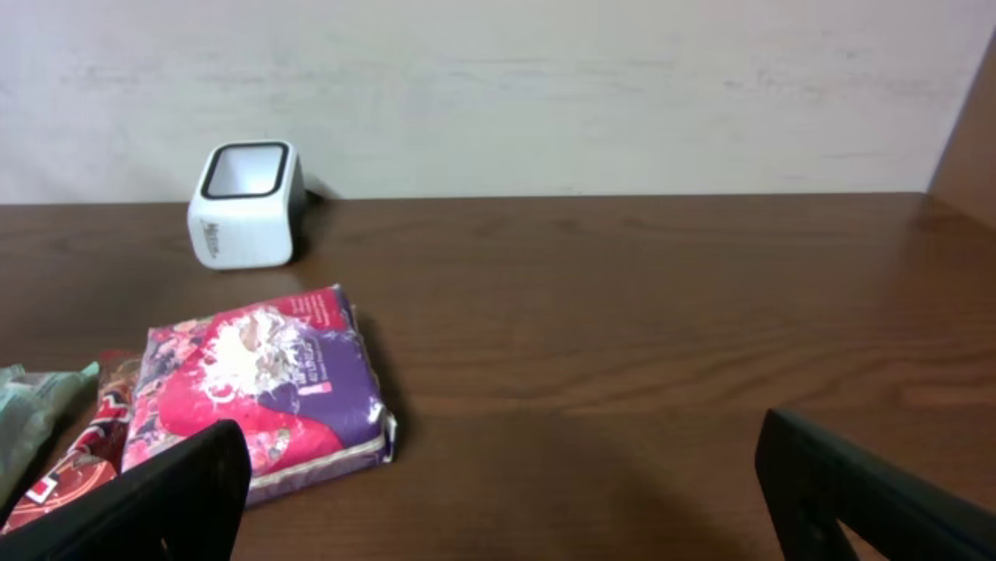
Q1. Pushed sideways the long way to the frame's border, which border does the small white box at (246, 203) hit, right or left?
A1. right

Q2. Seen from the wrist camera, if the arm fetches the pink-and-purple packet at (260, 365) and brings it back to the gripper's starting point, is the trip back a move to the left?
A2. no

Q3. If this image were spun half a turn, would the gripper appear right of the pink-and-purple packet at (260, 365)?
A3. no

